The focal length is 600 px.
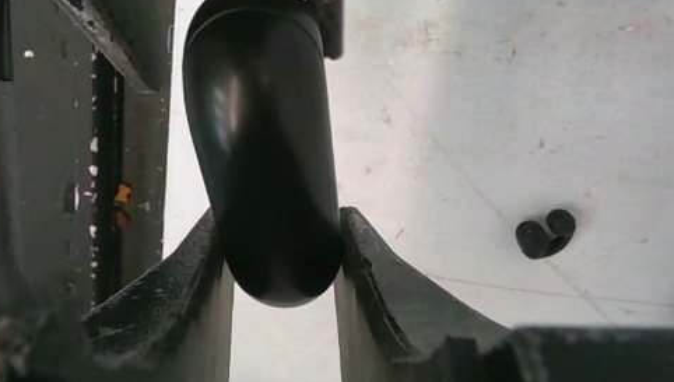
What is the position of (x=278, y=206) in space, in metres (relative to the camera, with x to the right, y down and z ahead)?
(-0.010, 0.002, 0.102)

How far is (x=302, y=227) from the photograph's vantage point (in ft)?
0.346

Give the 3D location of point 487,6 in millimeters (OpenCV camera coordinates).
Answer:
(61, -76, 248)

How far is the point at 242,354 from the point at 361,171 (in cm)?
12.4

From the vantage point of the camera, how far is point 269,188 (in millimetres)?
100

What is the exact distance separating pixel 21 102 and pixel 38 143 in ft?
0.068

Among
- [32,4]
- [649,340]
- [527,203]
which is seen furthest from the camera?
[527,203]

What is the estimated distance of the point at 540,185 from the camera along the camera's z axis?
0.281m

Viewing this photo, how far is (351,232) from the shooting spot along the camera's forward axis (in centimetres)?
12.1

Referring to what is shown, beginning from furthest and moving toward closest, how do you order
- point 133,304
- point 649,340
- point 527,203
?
1. point 527,203
2. point 133,304
3. point 649,340

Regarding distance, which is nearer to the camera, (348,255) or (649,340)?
(649,340)

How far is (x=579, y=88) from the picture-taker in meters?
0.262

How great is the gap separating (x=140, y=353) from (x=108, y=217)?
0.840ft

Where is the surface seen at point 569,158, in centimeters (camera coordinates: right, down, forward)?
(10.2, -1.5, 27.5)

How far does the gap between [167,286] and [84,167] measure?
21.3 cm

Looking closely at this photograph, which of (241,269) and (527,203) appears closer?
(241,269)

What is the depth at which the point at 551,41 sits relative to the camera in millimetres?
253

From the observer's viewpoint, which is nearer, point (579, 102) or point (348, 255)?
point (348, 255)

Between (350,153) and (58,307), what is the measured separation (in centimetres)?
17.8

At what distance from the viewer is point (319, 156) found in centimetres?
10.2

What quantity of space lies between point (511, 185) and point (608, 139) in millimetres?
45

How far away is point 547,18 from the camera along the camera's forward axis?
0.819ft

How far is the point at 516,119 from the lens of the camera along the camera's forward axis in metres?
0.268
